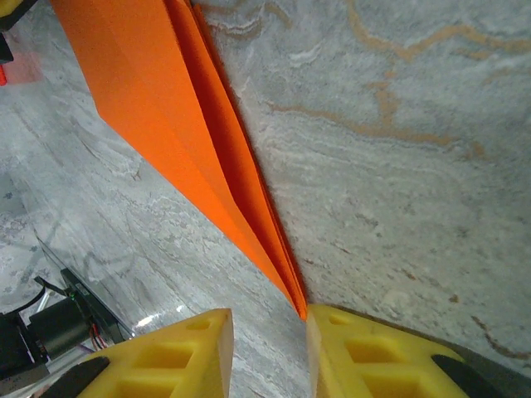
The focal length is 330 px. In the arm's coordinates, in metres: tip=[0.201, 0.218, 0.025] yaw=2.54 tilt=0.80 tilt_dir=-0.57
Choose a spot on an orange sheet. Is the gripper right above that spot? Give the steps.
Orange sheet: pixel (146, 54)
Going straight down, the gripper lands at: (294, 302)
Error right in the image ≈ -0.063 m
Error up in the image ≈ 0.069 m
Image right, in the arm's axes = (cos(yaw), sin(yaw)) = (cos(2.54), sin(2.54)) = (-0.824, 0.566)
Image up, in the arm's axes = (-sin(yaw), cos(yaw)) = (-0.566, -0.824)
Move = error right × image right + error up × image up = -0.063 × (-0.824, 0.566) + 0.069 × (-0.566, -0.824) = (0.013, -0.093) m
Goal = tip + move = (0.201, 0.218) + (0.013, -0.093) = (0.214, 0.125) m
Distance to move = √(0.013² + (-0.093)²) = 0.094 m
Lined up (within 0.02 m)? 0.094 ≥ 0.02, so no
